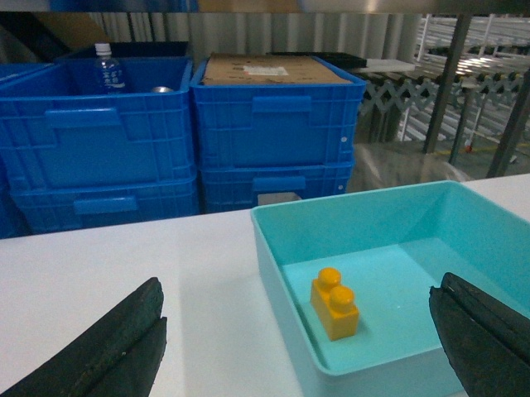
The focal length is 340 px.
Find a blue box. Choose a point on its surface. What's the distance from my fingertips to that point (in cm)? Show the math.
Where the fingertips would meet: pixel (304, 285), depth ≈ 10.0 cm
Blue box: pixel (273, 124), depth ≈ 62.0 cm
Ahead = object depth − fingertip depth = 62.0 − 10.0 = 52.0 cm
Right of the fingertips ≈ -1.3 cm
Down from the fingertips ≈ -18.1 cm
Straight-line distance = √(ahead² + right² + down²) = √(52.0² + (-1.3)² + (-18.1)²) = 55.1 cm
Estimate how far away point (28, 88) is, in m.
0.617
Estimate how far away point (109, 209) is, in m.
0.590
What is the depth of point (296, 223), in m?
0.452
